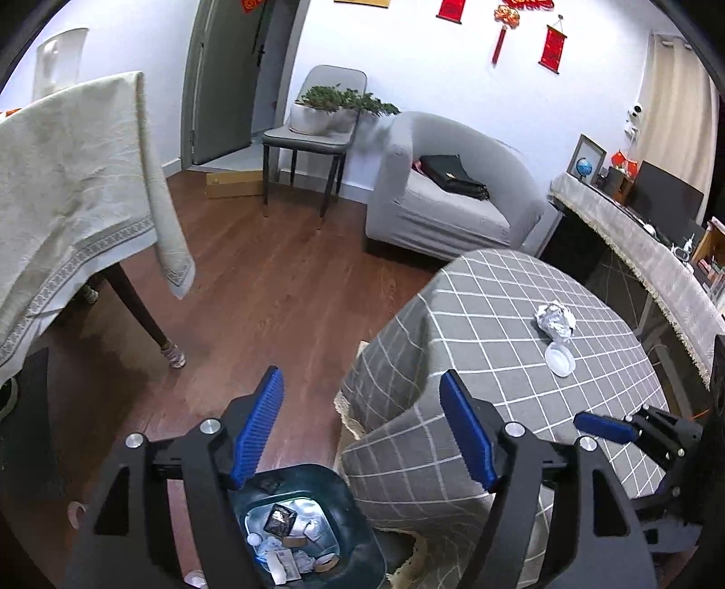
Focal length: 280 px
**Say the depth of the plant at (321, 98). In centimeters, please. Round it.**
98 cm

**What's the distance from my viewpoint to the grey armchair at (453, 200), in centimeters? Round it.**
106 cm

**Report the depth value at the grey checked cloth at (499, 363). In centimeters, please. Round it.**
22 cm

**If I'm looking through this camera, how far away is the white plastic lid at (560, 361), in centimeters? Round it.**
24 cm

**Please determine how far apart the white plastic lid at (560, 361) and the grey armchair at (453, 200) are. In centimeters, please. Round it.**
97 cm

